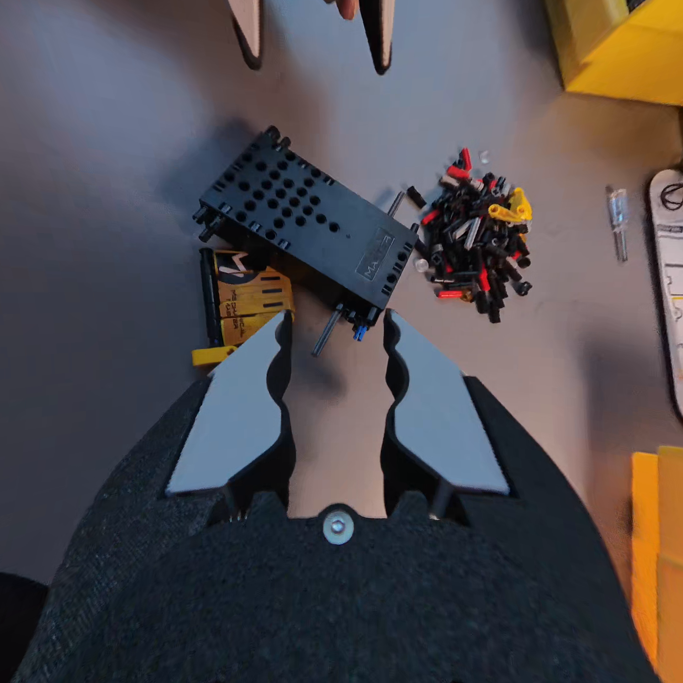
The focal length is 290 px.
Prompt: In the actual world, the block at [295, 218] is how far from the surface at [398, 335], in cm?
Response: 8.4 centimeters

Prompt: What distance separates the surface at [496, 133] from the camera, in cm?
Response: 22.3 centimeters

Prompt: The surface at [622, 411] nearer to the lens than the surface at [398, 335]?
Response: no

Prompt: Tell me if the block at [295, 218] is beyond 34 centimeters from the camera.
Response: no

